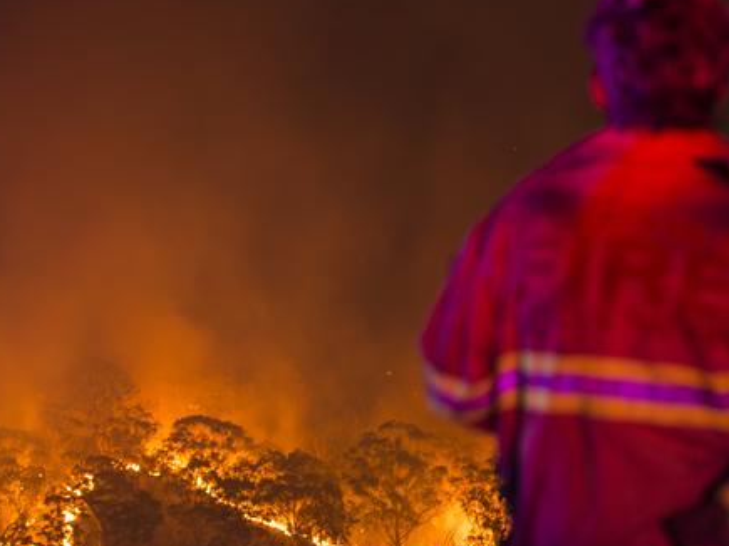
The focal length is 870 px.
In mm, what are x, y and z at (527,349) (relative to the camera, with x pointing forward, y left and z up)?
(1569, -295, -138)

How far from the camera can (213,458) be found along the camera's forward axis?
4463 centimetres

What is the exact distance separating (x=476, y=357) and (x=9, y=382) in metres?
68.6

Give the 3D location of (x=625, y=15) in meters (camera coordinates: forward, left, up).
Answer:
(1.60, -0.49, 0.48)

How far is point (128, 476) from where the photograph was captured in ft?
135

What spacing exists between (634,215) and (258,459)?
1677 inches

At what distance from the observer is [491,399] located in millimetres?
1615

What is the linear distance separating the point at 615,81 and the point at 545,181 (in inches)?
9.5

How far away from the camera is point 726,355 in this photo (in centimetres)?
145

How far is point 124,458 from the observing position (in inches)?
1946

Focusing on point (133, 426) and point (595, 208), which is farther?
point (133, 426)

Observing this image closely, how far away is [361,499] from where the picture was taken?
40.3 meters

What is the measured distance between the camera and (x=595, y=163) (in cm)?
158

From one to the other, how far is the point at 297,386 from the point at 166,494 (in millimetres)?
26641

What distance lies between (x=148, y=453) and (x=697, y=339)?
55713 millimetres

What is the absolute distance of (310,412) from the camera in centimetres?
6448

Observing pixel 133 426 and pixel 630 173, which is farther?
pixel 133 426

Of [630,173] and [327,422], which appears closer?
[630,173]

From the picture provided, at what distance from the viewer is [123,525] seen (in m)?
35.2

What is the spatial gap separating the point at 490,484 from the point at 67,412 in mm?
33105

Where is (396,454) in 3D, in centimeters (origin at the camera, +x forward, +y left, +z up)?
(4153, -153, -868)
